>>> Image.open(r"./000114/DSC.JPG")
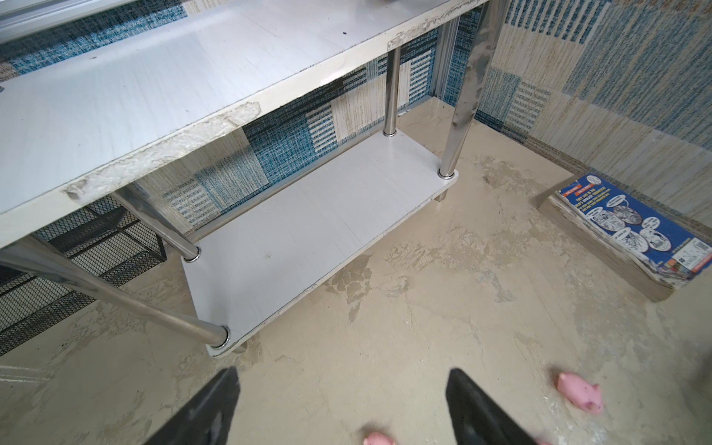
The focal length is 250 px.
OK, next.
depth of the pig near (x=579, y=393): 308 millimetres
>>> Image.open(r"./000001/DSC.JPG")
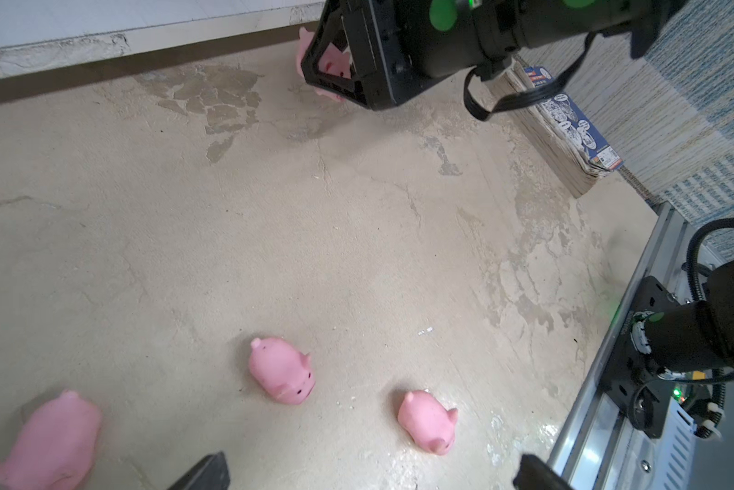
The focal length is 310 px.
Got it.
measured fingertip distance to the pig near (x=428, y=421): 138 millimetres
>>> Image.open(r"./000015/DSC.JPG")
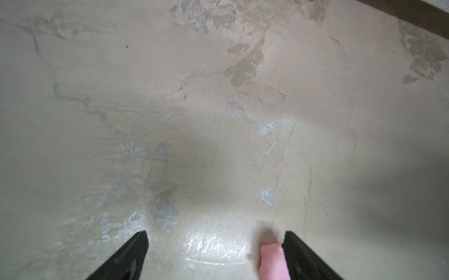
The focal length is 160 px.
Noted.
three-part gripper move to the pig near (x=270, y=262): 51 millimetres right / 73 millimetres down / 17 millimetres forward
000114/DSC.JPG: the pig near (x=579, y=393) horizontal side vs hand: right
